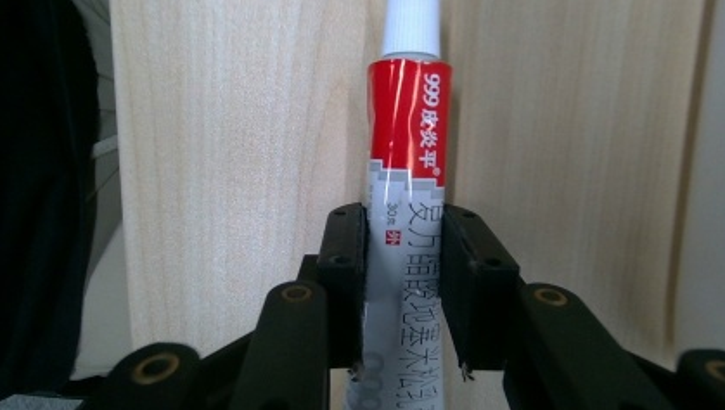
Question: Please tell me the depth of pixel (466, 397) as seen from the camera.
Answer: 11.4 centimeters

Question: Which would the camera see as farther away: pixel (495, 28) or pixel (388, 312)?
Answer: pixel (495, 28)

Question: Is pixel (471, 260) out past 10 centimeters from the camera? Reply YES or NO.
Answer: NO

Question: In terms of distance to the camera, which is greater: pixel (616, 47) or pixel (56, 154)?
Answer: pixel (56, 154)

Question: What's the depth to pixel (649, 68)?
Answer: 10.8 centimeters

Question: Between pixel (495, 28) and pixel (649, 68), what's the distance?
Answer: 4.6 centimeters

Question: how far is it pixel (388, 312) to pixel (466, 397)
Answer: 5.3 centimeters

